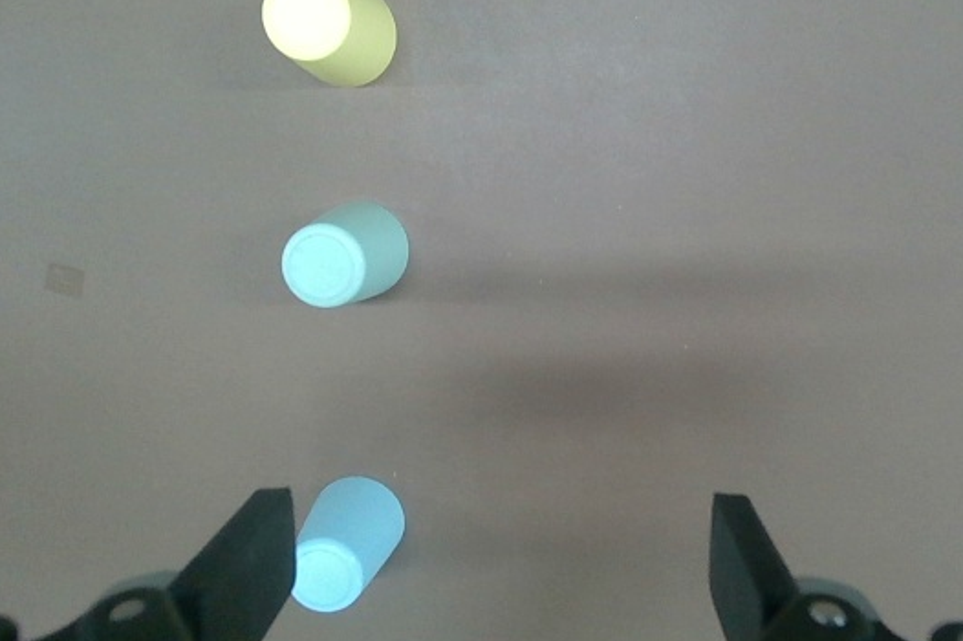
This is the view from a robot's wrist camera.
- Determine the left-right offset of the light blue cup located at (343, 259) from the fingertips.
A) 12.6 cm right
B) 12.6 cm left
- B
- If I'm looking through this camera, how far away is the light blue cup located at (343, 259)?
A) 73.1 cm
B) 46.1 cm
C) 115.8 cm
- B
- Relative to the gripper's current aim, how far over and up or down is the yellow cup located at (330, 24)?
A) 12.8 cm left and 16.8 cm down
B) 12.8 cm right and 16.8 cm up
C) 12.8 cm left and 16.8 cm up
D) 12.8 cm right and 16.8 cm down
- C
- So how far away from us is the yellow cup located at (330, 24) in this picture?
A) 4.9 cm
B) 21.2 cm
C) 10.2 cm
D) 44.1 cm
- D
